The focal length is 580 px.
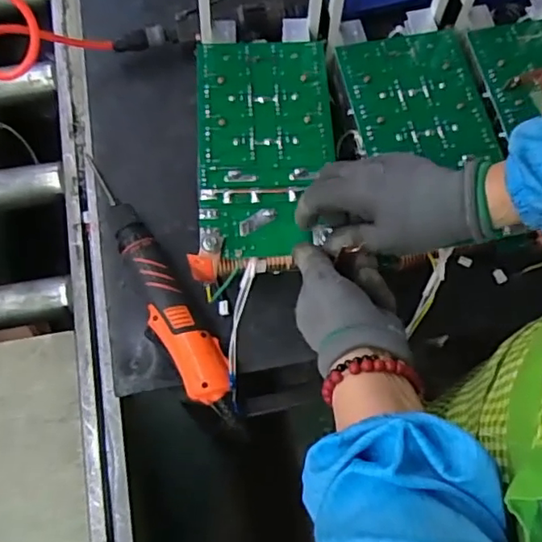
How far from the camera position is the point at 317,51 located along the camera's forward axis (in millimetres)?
566

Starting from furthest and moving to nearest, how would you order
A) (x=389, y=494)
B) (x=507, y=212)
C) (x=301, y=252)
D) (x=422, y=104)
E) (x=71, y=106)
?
(x=71, y=106) > (x=422, y=104) > (x=301, y=252) > (x=507, y=212) > (x=389, y=494)

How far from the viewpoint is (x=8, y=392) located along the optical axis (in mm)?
591

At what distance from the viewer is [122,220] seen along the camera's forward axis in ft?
1.997

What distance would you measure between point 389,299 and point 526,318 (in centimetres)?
21.8

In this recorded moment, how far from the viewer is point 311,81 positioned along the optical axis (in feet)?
1.817

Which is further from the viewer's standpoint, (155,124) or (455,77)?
(155,124)

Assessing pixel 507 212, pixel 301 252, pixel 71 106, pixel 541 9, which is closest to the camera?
pixel 507 212

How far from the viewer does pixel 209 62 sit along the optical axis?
0.556m

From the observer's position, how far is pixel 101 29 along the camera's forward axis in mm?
756

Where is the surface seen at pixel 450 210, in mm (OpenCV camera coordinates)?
(133, -45, 427)

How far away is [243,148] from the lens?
1.736 ft

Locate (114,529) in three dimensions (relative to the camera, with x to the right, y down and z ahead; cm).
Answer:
(-15.1, 24.9, 55.6)

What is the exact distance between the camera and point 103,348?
610 millimetres

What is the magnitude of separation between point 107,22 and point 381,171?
503mm

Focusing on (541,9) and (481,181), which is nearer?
(481,181)

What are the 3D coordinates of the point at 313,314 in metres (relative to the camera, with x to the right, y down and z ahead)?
(0.032, 0.033, 0.433)

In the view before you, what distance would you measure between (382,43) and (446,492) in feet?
1.428

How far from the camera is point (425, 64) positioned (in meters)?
0.568

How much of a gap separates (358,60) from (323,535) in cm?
43.6

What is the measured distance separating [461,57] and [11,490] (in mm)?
612

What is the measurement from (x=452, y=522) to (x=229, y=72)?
433mm

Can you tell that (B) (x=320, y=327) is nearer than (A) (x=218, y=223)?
Yes
